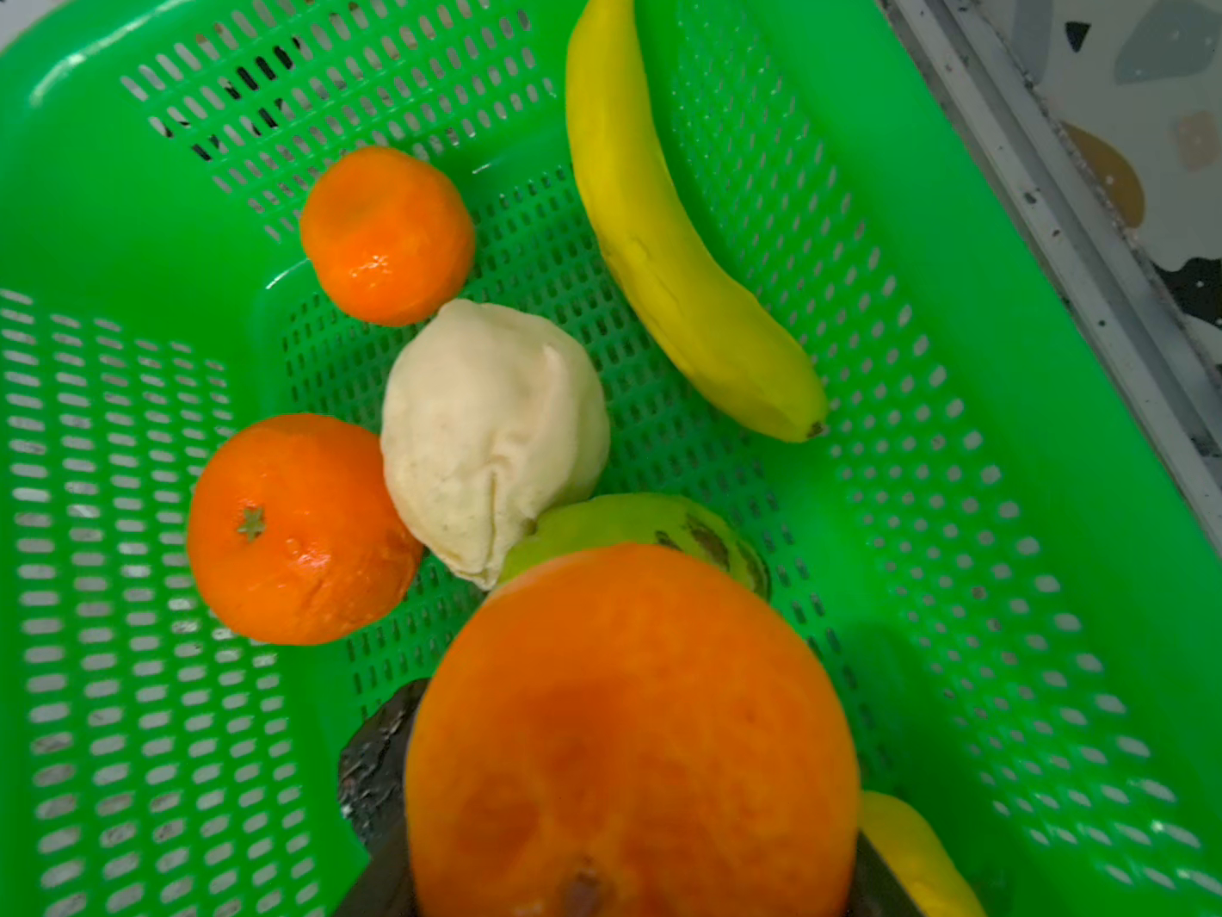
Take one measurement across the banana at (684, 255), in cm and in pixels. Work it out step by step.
Actual span ≈ 14.1 cm
Opposite edges: (582, 14), (760, 432)
Span in pixels = √((760 - 582)² + (432 - 14)²) = 454 px
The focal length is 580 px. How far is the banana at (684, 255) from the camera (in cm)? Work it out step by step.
Distance = focal length × actual span / span in pixels = 580 × 14.1 / 454 = 18.0 cm
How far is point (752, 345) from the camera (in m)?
0.178
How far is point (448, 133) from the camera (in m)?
0.233
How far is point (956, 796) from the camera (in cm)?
16.9
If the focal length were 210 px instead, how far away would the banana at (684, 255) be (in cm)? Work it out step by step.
Distance = focal length × actual span / span in pixels = 210 × 14.1 / 454 = 6.5 cm
